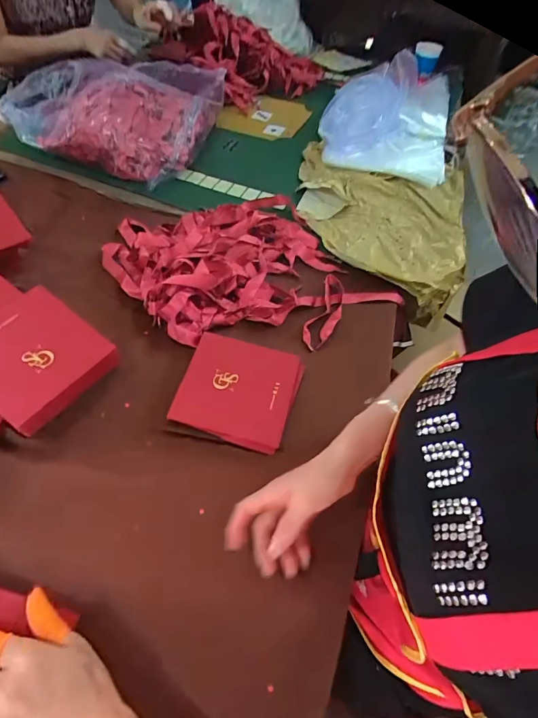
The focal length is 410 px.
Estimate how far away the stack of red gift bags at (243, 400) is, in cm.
52.5
